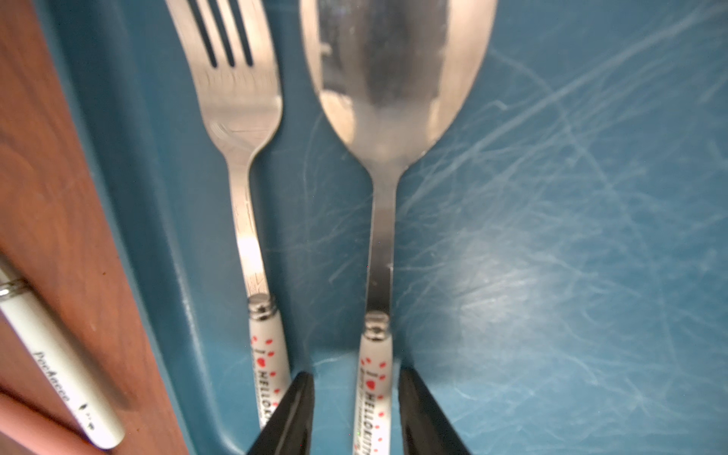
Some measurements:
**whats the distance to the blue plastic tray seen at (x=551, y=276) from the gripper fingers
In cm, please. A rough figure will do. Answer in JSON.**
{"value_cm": 7}

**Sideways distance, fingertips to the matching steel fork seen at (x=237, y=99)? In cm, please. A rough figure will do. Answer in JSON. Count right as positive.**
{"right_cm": -3}

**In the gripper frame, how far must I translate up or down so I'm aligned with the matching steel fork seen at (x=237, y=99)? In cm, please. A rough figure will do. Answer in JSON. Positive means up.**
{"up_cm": 9}

